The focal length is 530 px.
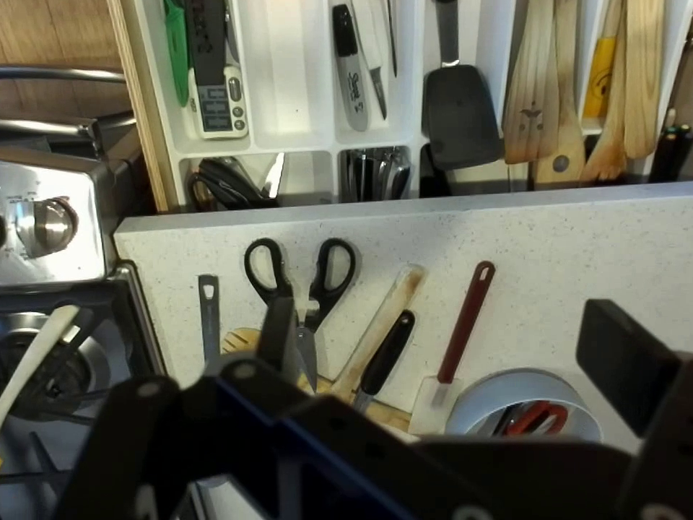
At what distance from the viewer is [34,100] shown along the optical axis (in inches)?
37.76

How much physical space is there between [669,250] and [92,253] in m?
0.595

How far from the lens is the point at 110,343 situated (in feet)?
2.029

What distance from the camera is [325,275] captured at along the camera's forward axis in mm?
555

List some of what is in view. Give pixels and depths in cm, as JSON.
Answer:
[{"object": "red-handled spatula", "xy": [468, 325], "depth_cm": 60.2}, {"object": "black-handled knife", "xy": [388, 354], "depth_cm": 61.2}]

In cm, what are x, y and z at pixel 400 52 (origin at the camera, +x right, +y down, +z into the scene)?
(5.9, -23.1, 59.2)

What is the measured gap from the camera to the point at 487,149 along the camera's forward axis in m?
0.606

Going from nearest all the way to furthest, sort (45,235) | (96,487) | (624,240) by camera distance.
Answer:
(96,487) < (45,235) < (624,240)

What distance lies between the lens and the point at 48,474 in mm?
686

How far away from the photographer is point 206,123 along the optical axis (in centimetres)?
61.7

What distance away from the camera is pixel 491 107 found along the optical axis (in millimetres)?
610

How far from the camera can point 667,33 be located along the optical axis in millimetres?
577

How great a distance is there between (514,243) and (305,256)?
0.218 m

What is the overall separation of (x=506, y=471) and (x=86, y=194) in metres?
0.508

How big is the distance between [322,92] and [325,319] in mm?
258

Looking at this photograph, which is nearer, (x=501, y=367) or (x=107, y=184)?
(x=107, y=184)

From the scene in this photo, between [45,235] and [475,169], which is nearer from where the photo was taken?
[45,235]

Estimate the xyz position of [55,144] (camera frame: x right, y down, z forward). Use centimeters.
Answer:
(-34.5, -13.6, 61.9)
